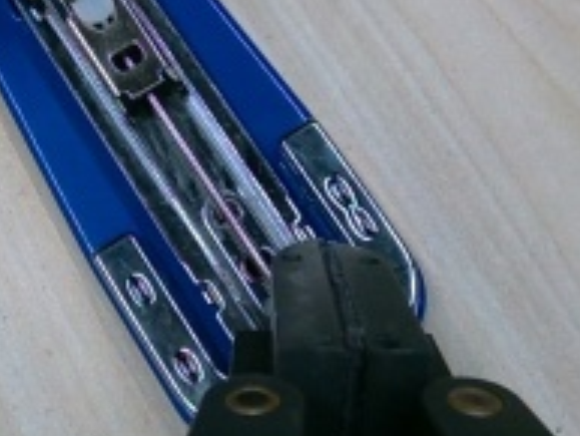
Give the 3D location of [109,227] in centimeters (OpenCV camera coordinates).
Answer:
(-3.7, 0.2, 13.2)

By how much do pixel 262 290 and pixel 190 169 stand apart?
0.03 m

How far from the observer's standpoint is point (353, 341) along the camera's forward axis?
3.10 inches

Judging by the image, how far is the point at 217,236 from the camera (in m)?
0.13

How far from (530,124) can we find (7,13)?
0.12m

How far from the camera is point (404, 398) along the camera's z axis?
0.08m

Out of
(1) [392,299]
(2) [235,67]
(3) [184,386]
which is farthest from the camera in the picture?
(2) [235,67]

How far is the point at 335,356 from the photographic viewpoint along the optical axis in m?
0.08

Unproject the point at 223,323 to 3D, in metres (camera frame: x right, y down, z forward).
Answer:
(-0.013, 0.020, 0.125)

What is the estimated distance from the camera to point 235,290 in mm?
127

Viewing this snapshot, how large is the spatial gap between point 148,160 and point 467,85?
0.253 feet

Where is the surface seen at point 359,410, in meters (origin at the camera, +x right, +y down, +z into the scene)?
(0.008, 0.023, 0.078)

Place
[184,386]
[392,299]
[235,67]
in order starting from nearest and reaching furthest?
1. [392,299]
2. [184,386]
3. [235,67]

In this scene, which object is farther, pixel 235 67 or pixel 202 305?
pixel 235 67

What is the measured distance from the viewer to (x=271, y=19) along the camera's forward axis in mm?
161

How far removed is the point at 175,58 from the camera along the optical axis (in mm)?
141

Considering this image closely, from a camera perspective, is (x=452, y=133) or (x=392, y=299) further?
(x=452, y=133)

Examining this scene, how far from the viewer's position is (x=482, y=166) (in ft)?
0.50

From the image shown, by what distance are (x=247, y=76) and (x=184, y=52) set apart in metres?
0.01

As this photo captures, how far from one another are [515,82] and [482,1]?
0.074 ft

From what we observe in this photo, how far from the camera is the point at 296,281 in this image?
0.304 feet

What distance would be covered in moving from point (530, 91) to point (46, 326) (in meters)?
0.12

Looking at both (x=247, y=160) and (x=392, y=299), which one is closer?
(x=392, y=299)
